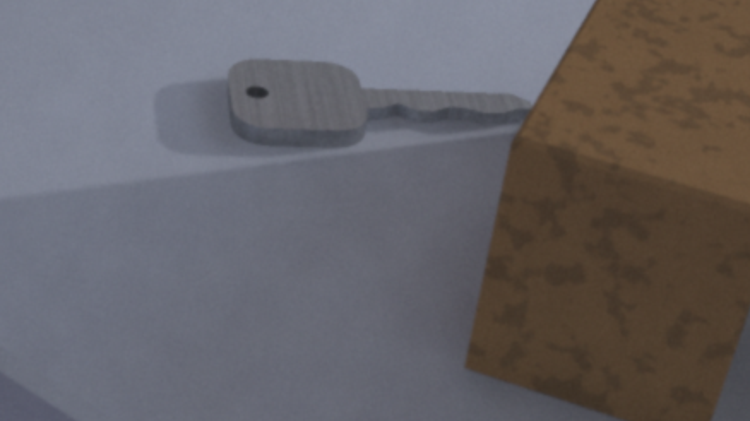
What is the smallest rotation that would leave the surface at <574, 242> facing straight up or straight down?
90 deg.
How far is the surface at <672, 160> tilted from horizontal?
0 deg.
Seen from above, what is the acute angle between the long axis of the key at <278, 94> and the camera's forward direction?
77 deg.
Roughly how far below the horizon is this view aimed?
34 deg.
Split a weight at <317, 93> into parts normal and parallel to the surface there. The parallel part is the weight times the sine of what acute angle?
0 deg.
